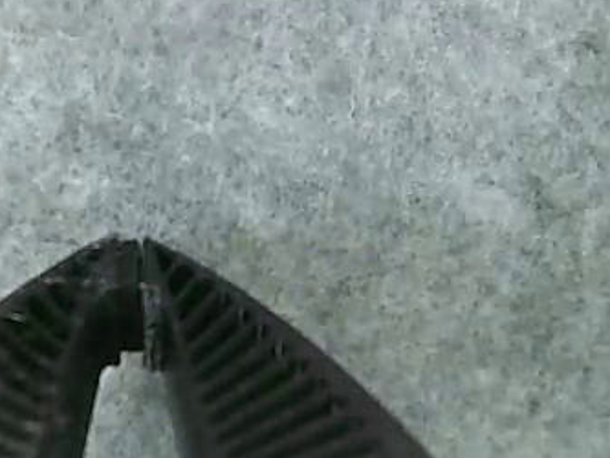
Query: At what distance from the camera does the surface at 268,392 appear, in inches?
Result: 4.0 inches
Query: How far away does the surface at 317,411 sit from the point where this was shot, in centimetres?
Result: 9.7 centimetres
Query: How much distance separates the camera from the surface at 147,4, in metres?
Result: 0.166 metres
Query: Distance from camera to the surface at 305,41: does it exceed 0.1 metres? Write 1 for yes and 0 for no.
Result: 1
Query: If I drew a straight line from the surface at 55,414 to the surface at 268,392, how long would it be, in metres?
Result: 0.025 metres
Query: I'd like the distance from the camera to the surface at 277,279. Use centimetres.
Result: 17.0 centimetres
